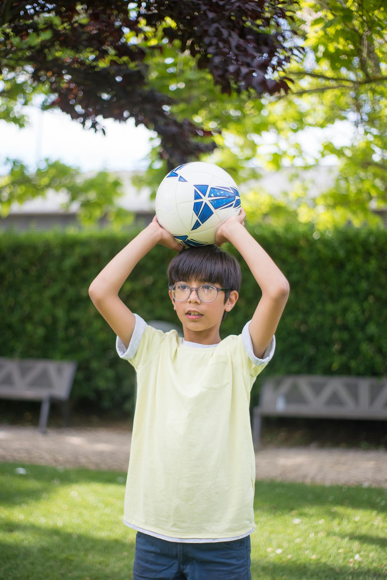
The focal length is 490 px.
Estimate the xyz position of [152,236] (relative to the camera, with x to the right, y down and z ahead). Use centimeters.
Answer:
(-18, -24, 222)

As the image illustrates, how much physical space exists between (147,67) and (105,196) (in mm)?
5985

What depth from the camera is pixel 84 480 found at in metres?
4.95

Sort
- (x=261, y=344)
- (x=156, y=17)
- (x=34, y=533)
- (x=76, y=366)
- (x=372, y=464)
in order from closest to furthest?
(x=261, y=344) < (x=156, y=17) < (x=34, y=533) < (x=372, y=464) < (x=76, y=366)

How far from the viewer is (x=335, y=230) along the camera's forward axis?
692 centimetres

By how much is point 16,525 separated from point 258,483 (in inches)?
94.6

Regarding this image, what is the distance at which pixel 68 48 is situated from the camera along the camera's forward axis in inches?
136

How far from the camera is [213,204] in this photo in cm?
226

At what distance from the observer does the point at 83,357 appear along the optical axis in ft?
25.9

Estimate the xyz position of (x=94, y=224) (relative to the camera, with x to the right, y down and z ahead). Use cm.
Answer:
(-207, -138, 1039)

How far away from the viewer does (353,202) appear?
7.92m

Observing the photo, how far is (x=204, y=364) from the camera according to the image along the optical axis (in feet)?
6.68

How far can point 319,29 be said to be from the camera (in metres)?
4.47

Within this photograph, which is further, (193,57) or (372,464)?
(372,464)

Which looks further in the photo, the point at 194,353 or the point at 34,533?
the point at 34,533

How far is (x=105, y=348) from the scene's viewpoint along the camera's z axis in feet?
26.0

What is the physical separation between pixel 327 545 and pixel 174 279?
8.08 feet

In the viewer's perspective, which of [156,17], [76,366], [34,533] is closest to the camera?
[156,17]

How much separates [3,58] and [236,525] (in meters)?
3.26

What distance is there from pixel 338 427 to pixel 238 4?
6.21m

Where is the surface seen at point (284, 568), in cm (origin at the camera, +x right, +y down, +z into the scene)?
(59, 178, 317)

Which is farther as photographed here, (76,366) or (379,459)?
(76,366)

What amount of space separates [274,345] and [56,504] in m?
3.09
